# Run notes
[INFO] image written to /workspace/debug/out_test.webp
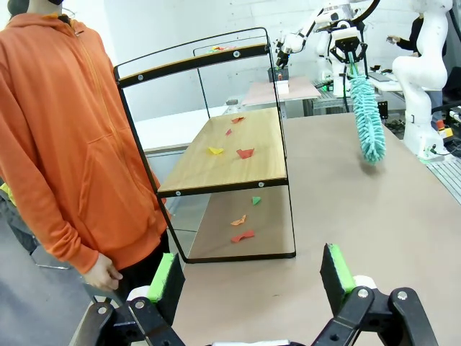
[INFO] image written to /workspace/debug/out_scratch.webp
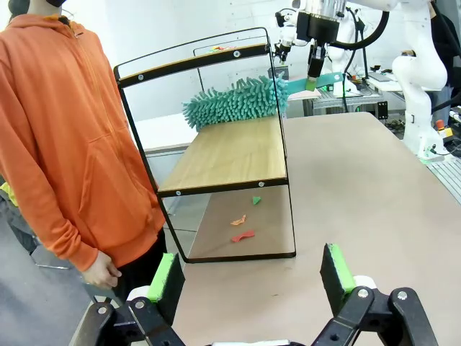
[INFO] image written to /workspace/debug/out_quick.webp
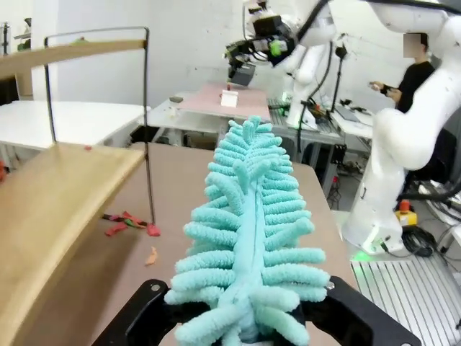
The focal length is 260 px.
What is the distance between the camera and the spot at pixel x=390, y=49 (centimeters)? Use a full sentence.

Relative to the camera, the spot at pixel x=390, y=49 sits at a depth of 261.4 centimetres.

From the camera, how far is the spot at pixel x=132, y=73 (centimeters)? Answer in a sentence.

The camera's distance to the spot at pixel x=132, y=73 comes out to 244.6 centimetres.

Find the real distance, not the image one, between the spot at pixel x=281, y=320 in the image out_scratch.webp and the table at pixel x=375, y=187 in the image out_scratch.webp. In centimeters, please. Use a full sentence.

The vector from the spot at pixel x=281, y=320 in the image out_scratch.webp to the table at pixel x=375, y=187 in the image out_scratch.webp has a length of 39.4 centimetres.

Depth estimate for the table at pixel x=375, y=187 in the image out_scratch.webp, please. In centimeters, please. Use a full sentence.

In camera coordinates, the table at pixel x=375, y=187 in the image out_scratch.webp has a depth of 55.4 centimetres.

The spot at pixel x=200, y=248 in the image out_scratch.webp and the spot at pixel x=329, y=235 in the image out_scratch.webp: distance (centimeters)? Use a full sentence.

Between the spot at pixel x=200, y=248 in the image out_scratch.webp and the spot at pixel x=329, y=235 in the image out_scratch.webp, the distance is 25.0 centimetres.

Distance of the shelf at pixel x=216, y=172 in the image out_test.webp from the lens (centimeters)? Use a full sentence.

The depth of the shelf at pixel x=216, y=172 in the image out_test.webp is 41.3 centimetres.

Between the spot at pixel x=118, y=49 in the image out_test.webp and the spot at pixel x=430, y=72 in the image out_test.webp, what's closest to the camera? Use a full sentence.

Comparing the spot at pixel x=118, y=49 in the image out_test.webp and the spot at pixel x=430, y=72 in the image out_test.webp, the smaller distance from the camera belongs to the spot at pixel x=430, y=72 in the image out_test.webp.

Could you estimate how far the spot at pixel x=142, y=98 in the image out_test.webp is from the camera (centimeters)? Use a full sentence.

From the lens, the spot at pixel x=142, y=98 in the image out_test.webp is about 195.6 centimetres away.

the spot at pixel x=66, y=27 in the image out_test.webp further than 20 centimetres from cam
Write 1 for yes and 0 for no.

1

